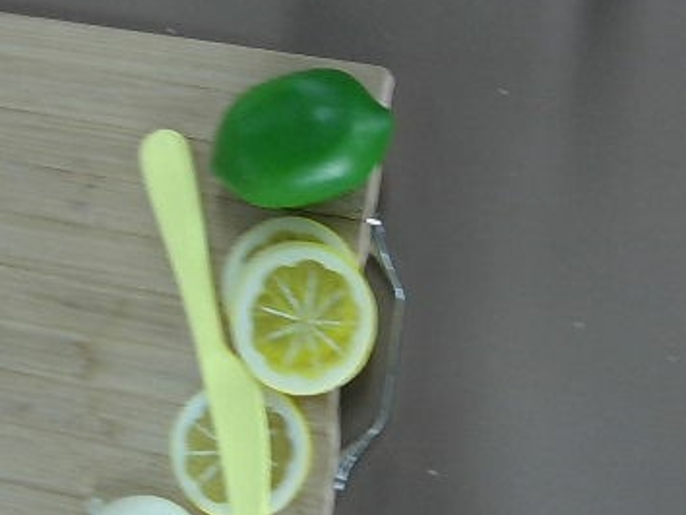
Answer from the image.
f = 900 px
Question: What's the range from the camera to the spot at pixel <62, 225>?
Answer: 389 mm

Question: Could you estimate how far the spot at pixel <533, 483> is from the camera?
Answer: 381 mm

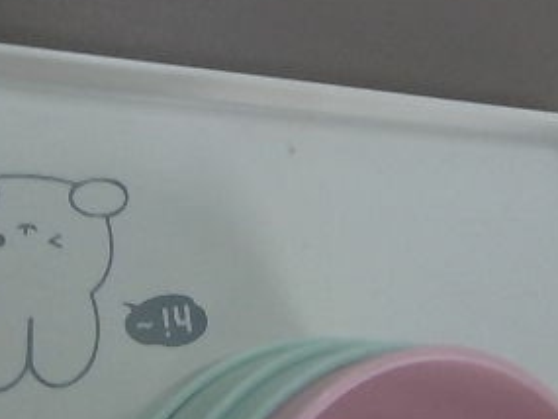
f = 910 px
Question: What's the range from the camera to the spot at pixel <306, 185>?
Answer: 324 mm

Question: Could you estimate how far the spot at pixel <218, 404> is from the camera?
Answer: 212 mm

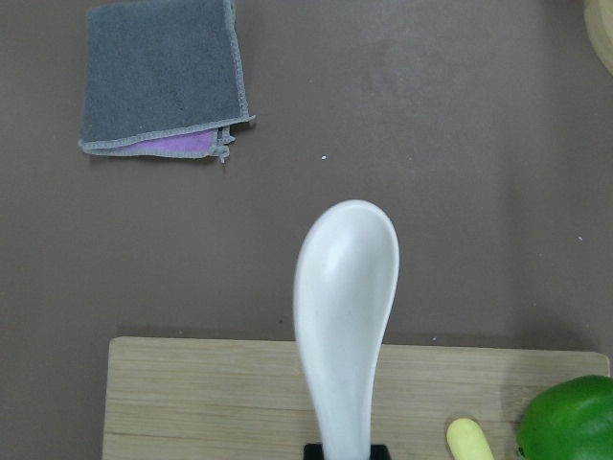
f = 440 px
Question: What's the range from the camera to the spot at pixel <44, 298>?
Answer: 344 mm

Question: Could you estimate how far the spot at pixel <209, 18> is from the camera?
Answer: 337 mm

